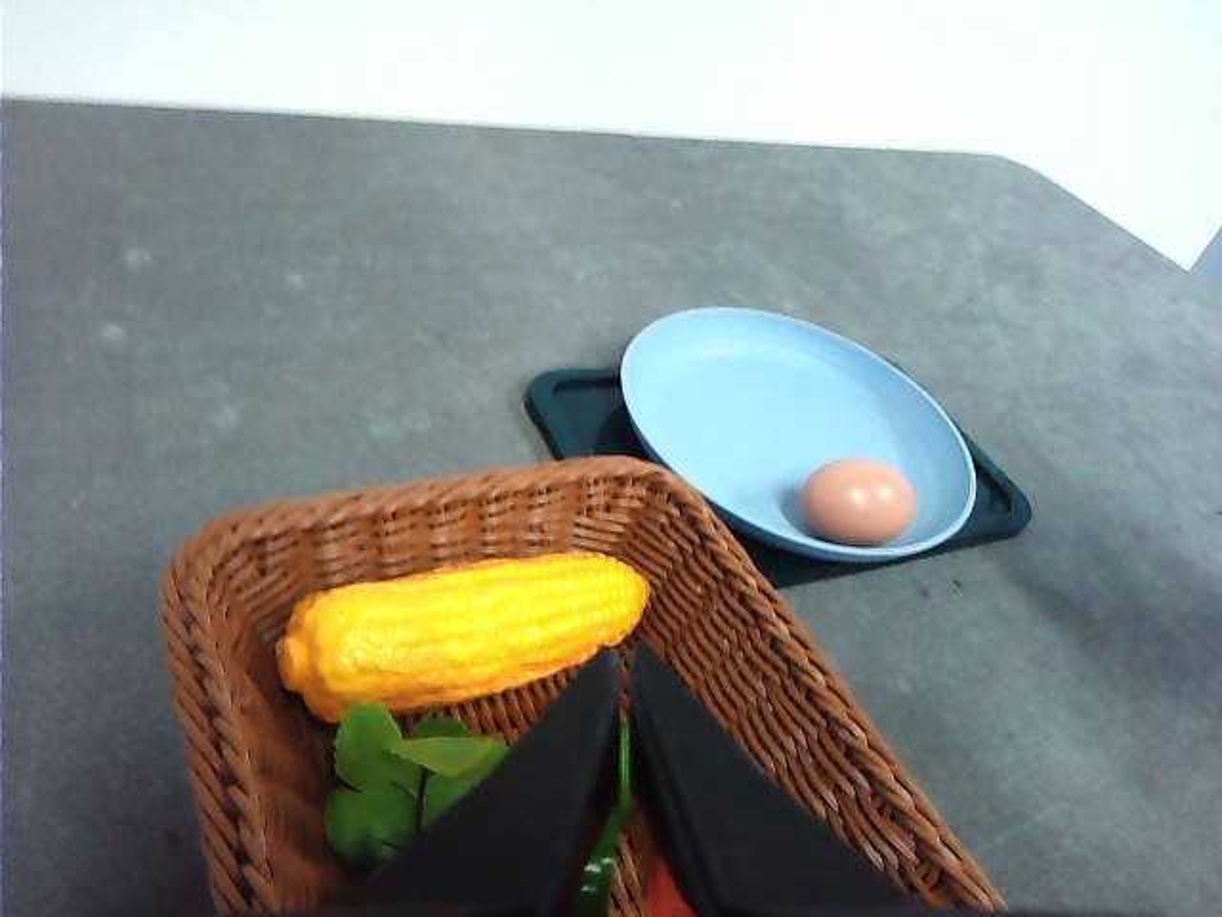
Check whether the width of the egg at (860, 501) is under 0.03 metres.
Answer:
nope
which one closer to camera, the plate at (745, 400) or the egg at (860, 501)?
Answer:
the egg
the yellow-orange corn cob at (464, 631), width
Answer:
roughly 4 centimetres
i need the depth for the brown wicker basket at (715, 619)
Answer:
roughly 33 centimetres
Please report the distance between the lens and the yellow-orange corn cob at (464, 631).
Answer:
roughly 29 centimetres
